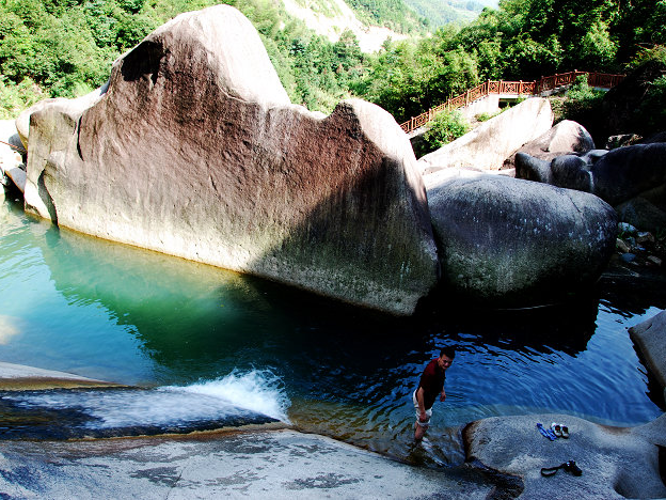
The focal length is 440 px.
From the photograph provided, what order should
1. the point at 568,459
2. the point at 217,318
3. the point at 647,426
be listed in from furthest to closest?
the point at 217,318 → the point at 647,426 → the point at 568,459

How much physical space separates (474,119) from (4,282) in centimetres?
1966

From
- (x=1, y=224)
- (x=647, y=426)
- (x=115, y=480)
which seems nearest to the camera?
(x=115, y=480)

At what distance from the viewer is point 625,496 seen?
363 cm

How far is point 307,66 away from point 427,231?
45452 mm

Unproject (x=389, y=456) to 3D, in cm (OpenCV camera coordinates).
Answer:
(58, 212, 451)

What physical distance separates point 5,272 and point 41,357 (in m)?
3.63

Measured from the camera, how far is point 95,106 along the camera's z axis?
9.60 meters

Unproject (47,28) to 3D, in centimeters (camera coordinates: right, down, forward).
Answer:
(-1446, -1122, 2188)

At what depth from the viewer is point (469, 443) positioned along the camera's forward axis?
4679mm

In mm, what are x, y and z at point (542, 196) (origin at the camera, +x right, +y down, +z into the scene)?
(3712, -956, 7804)

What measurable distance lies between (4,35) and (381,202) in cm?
2282

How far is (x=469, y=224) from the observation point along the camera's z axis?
25.0 ft

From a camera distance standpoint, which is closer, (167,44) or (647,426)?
(647,426)

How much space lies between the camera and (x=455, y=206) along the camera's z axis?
778 centimetres

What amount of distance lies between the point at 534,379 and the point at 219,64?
7.65 m

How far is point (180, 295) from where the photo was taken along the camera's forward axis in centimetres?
777

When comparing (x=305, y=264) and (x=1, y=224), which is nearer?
(x=305, y=264)

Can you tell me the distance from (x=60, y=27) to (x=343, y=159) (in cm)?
2278

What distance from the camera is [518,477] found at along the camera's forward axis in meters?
3.81

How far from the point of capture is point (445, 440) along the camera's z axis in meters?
4.86

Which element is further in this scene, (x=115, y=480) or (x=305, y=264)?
(x=305, y=264)

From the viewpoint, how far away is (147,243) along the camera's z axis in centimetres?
952
